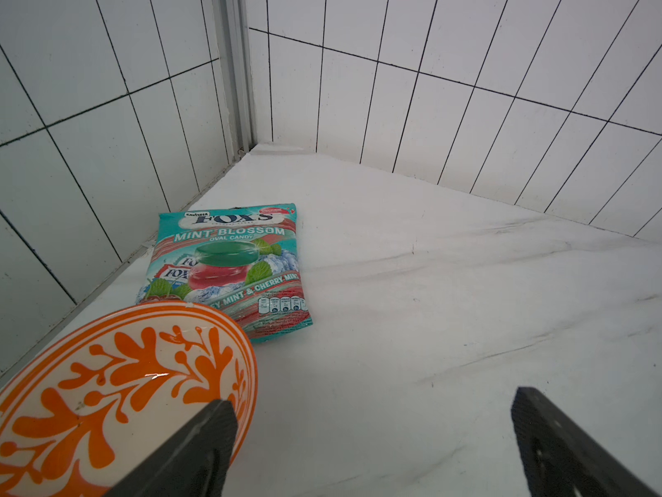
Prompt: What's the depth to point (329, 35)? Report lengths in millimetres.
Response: Close to 341 mm.

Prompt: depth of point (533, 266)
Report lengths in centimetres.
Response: Maybe 31.9 cm.

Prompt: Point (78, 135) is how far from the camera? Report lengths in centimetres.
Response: Around 27.7 cm.

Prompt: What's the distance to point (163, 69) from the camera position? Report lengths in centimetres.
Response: The camera is 34.0 cm from point (163, 69).

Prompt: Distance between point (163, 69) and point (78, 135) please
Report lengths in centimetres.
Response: I get 12.1 cm.

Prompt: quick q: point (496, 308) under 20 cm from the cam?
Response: No.

